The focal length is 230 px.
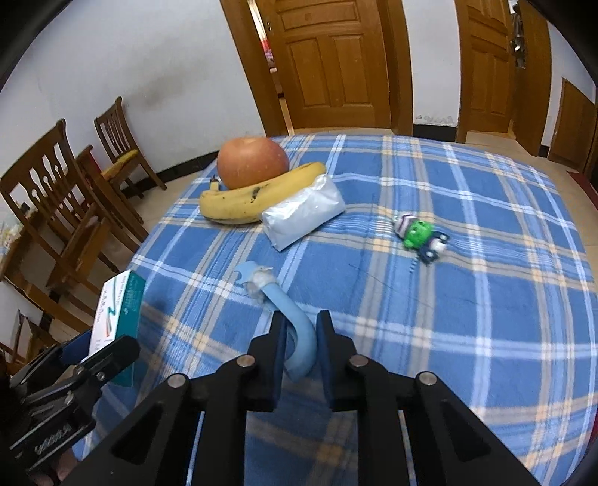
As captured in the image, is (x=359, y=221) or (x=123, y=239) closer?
(x=359, y=221)

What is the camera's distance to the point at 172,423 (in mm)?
45

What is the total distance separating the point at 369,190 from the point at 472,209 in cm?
10.7

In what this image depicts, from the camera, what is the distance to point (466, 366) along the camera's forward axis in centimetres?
10.4

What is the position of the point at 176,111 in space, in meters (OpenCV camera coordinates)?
(-0.866, -1.034, 1.185)

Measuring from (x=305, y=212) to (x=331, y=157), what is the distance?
0.128 meters

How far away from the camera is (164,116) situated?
119.1 centimetres

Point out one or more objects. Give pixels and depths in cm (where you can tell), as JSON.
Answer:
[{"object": "clear plastic wrapper", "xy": [303, 215]}, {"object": "banana", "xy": [254, 200], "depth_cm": 19.6}, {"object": "blue checked tablecloth", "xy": [486, 299], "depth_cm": 12.3}, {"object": "apple", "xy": [252, 163], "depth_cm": 20.4}]

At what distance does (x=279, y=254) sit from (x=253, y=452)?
151 mm

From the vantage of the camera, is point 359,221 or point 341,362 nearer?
point 341,362

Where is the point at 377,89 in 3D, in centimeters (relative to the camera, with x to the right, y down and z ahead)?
(53.5, -117.6, 119.2)

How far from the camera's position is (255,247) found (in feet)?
0.657

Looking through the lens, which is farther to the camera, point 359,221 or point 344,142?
point 344,142

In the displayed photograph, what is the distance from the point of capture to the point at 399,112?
115.0cm

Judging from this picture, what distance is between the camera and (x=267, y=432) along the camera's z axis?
110mm

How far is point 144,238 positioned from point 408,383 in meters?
1.533

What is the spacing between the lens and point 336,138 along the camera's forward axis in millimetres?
293

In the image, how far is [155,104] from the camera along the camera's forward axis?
1101 mm
